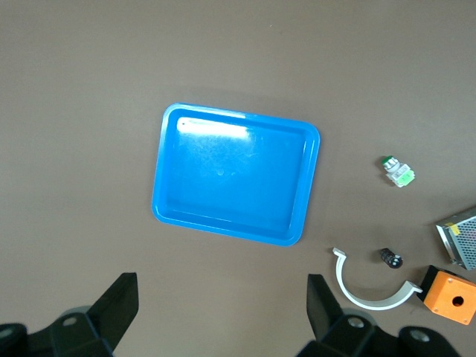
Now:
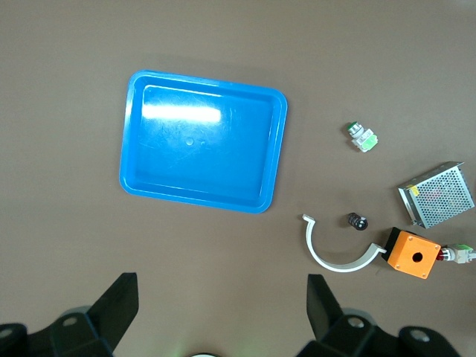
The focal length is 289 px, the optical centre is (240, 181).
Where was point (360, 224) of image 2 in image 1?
[394, 262]
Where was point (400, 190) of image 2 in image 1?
[438, 227]
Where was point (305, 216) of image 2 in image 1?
[335, 250]
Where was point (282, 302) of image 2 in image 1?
[310, 336]
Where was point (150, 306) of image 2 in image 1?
[177, 332]
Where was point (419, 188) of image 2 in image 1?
[459, 227]
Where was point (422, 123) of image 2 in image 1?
[463, 158]
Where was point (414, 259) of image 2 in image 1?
[454, 303]
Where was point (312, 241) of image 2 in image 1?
[343, 275]
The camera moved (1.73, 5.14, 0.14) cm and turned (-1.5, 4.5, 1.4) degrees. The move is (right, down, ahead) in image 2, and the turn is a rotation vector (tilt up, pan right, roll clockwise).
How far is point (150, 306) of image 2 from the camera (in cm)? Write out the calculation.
Same point in image 1: (177, 332)
Lens distortion: small
Corrected for the turn = (177, 332) rotated by (1.5, -4.5, -1.4) degrees = (157, 327)
Shift in y = 327 - 306 = 21 px
Pixels from centre = 327 - 181 = 146 px
Depth = (focal length * move down - pixels from centre * move ahead) / shift = (289 * 5.14 - 146 * 0.14) / 21 = (1485.46 - 20.44) / 21 = 1465.02 / 21 = 69.8 cm
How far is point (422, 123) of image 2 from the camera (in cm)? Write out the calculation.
Same point in image 1: (463, 158)
Lens distortion: small
Corrected for the turn = (463, 158) rotated by (1.5, -4.5, -1.4) degrees = (429, 147)
Shift in y = 147 - 123 = 24 px
Pixels from centre = 147 - 181 = -34 px
Depth = (focal length * move down - pixels from centre * move ahead) / shift = (289 * 5.14 - (-34) * 0.14) / 24 = (1485.46 - (-4.76)) / 24 = 1490.22 / 24 = 62.1 cm
